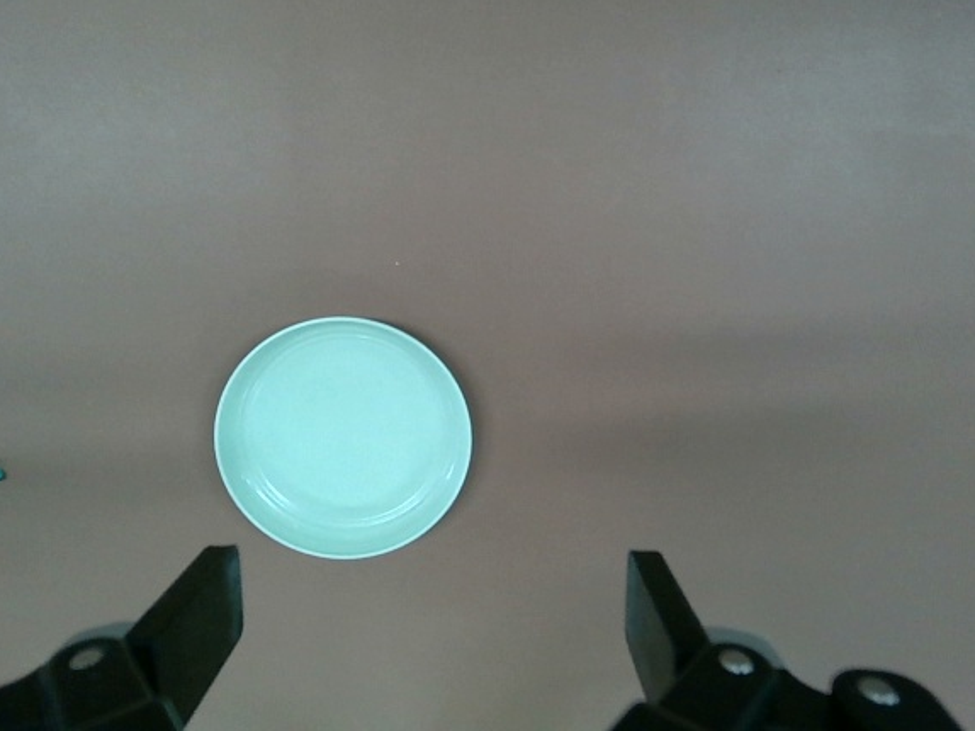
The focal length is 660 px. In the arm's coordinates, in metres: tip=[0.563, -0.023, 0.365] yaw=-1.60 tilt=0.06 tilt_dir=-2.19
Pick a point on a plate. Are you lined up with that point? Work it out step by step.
Plate: pixel (340, 420)
Where the gripper would land: (442, 333)
Offset right in the picture ≈ -0.085 m
Offset up in the picture ≈ -0.070 m
Picture right, in the arm's axes = (cos(yaw), sin(yaw)) = (cos(-1.60), sin(-1.60)) = (-0.029, -1.000)
Picture up, in the arm's axes = (-sin(yaw), cos(yaw)) = (1.000, -0.029)
Move = offset right · picture right + offset up · picture up = -0.085 · (-0.029, -1.000) + (-0.070) · (1.000, -0.029) = (-0.068, 0.087) m
New position = tip + move = (0.563, -0.023) + (-0.068, 0.087) = (0.495, 0.064) m
Distance to move = √((-0.068)² + 0.087²) = 0.110 m
Lined up (within 0.02 m)? 0.110 ≥ 0.02, so no
